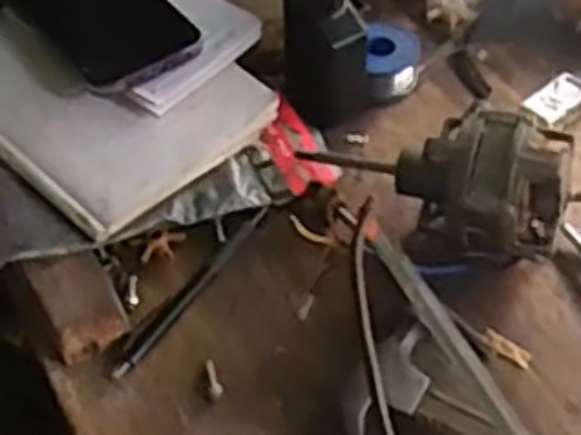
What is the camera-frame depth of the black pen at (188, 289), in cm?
61.3
